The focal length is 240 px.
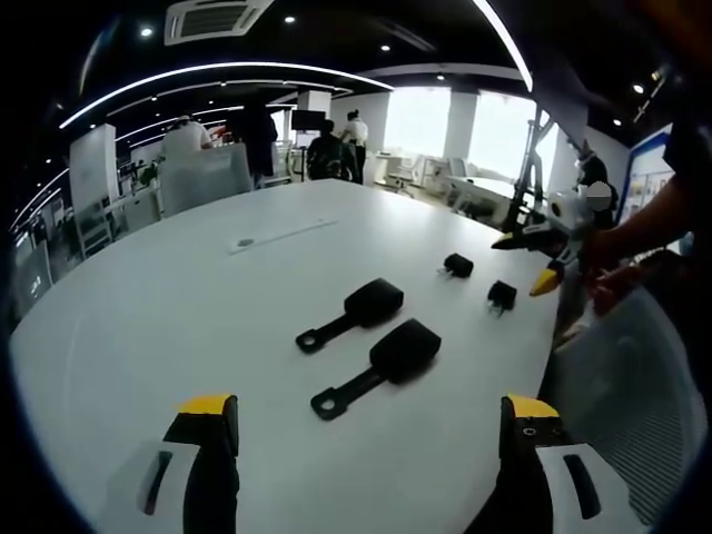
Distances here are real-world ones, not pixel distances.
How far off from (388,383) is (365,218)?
0.503 m

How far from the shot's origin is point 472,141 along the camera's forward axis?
355.9 cm

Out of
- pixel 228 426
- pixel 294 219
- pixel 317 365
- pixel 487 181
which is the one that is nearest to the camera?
pixel 228 426

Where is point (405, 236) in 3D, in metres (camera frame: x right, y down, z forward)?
(0.094, -0.115, 0.563)

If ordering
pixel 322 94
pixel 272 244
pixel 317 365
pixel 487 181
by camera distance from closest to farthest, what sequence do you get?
1. pixel 317 365
2. pixel 272 244
3. pixel 487 181
4. pixel 322 94

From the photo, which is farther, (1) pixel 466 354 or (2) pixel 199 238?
(2) pixel 199 238

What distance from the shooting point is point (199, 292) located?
335 mm

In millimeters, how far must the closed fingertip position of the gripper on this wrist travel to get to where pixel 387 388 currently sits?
134

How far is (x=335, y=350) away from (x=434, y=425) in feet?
0.471

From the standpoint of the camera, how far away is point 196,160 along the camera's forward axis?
0.767 meters

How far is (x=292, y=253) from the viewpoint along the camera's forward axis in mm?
459

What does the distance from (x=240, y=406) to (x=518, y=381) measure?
1.091 ft

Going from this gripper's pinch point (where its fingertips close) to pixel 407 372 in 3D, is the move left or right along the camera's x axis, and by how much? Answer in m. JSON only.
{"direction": "right", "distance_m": 0.040}

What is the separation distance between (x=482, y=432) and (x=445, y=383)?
2.94 inches

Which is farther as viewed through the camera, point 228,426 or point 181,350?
point 181,350

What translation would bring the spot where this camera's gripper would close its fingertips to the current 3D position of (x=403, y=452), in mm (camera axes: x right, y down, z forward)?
(30, 100, 62)

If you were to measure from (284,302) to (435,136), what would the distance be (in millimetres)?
4916

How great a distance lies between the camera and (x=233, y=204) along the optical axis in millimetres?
750

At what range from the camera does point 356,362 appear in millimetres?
263

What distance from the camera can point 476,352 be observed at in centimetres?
28.2

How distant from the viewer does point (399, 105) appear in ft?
13.393

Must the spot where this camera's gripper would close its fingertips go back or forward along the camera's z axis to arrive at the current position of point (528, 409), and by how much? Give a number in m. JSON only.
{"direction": "back", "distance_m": 0.040}

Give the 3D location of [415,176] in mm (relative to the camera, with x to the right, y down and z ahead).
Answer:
(917, -2031, 4084)

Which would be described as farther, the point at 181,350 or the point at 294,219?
the point at 294,219

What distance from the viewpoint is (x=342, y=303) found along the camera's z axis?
0.347 m

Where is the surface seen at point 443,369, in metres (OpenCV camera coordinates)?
(0.091, 0.104, 0.259)

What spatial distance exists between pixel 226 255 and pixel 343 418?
1.355ft
